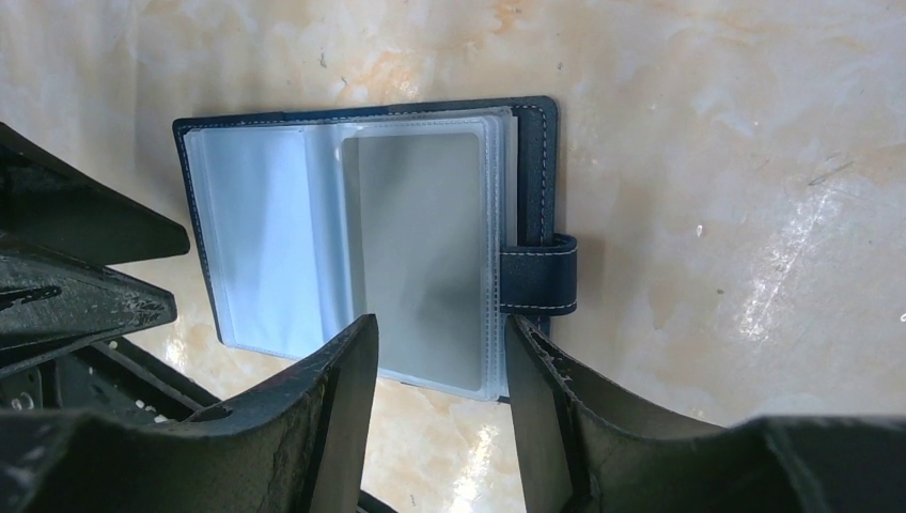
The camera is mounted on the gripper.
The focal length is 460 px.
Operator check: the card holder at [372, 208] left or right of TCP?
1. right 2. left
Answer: 2
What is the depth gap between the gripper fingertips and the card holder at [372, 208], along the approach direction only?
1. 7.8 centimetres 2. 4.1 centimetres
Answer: 2
